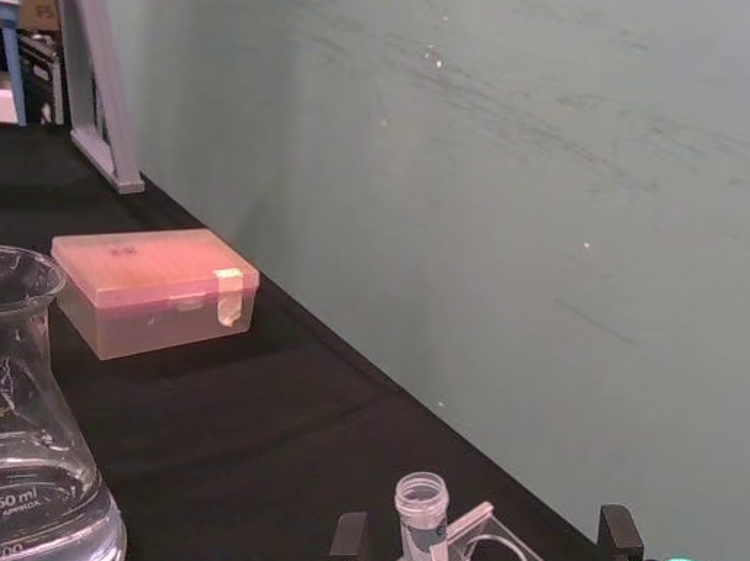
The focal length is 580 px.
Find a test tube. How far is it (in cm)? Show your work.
Location: (420, 490)
Edge pixels: (404, 557), (446, 556)
Apparent size = sqrt((446 - 404)^2 + (557 - 556)^2) = 42 px
Real size ≈ 1.5 cm
Distance from the camera = focal length * real size / apparent size = 580 * 1.5 / 42 = 20.7 cm
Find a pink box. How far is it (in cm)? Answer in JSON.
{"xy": [145, 290], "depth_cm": 38.4}
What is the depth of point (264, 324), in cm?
48.0
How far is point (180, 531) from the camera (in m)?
0.299
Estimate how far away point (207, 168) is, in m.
1.231
